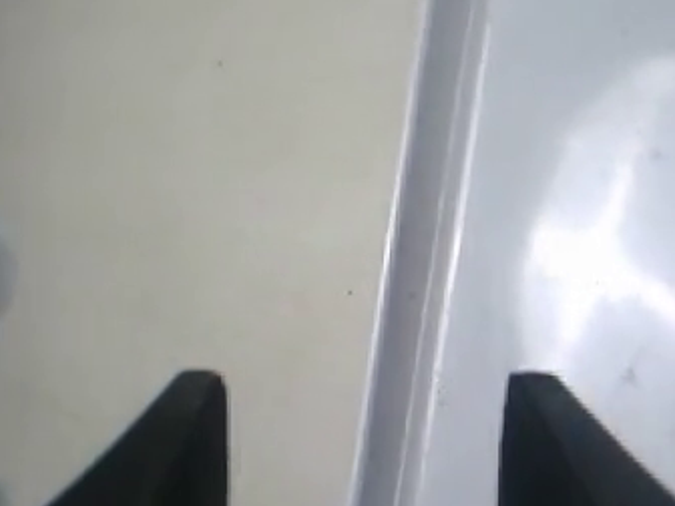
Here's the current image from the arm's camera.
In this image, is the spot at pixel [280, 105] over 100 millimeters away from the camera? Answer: Yes
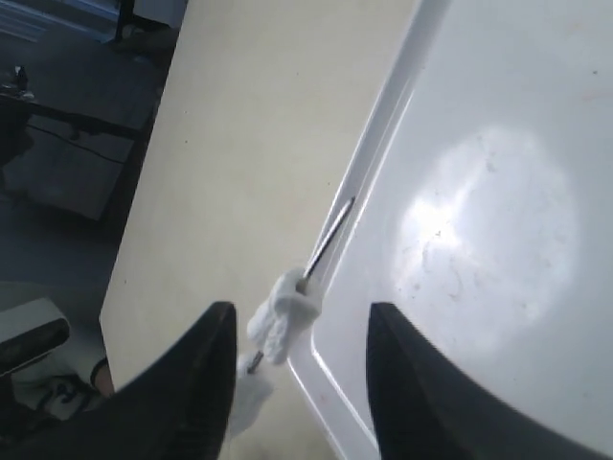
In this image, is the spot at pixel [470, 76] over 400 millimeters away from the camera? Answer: No
